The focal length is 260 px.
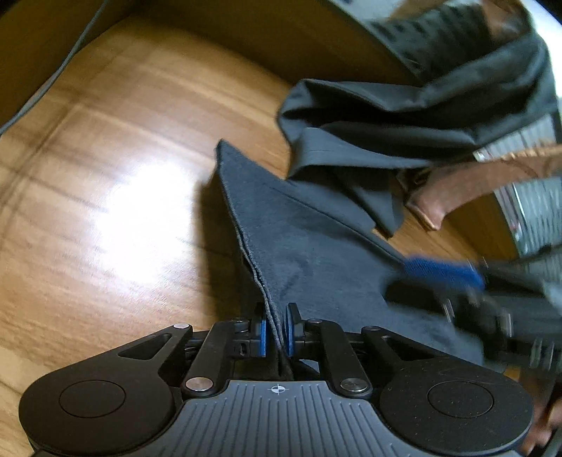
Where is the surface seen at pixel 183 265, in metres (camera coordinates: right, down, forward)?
(-0.069, 0.020, 0.169)

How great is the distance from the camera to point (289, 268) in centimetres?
20.3

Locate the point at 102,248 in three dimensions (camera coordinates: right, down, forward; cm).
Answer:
(-11.7, 0.8, 13.8)

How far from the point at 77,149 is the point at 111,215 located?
63 millimetres

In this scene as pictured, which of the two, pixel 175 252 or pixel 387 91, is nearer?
pixel 175 252

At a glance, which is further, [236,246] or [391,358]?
[236,246]

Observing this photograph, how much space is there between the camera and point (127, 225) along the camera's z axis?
0.500ft

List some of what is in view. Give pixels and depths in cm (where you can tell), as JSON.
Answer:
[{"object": "grey cable", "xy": [53, 77]}, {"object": "wooden bench", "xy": [116, 183], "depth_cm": 15.4}]

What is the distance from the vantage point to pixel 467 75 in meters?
0.179

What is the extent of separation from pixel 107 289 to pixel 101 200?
0.060 m

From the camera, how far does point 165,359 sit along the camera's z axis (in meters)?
0.064

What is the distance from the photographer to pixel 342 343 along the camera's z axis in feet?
0.264

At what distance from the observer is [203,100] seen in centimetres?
21.8

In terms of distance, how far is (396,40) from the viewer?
222 mm

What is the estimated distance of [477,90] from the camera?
0.608 ft

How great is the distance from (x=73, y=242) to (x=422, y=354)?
7.53 inches

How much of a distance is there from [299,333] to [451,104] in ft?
0.907
